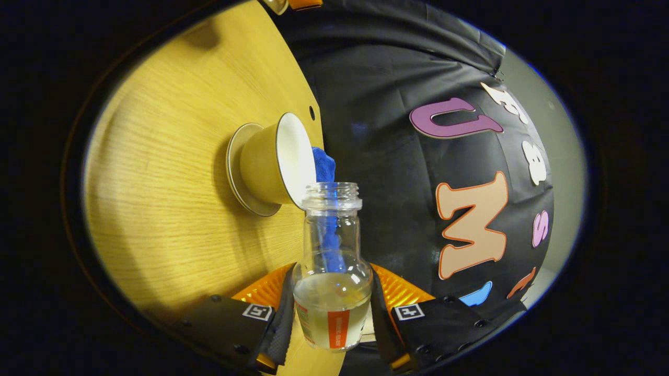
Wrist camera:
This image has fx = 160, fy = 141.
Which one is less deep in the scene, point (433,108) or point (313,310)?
point (313,310)
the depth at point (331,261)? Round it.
10 cm
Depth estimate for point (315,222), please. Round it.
10 cm
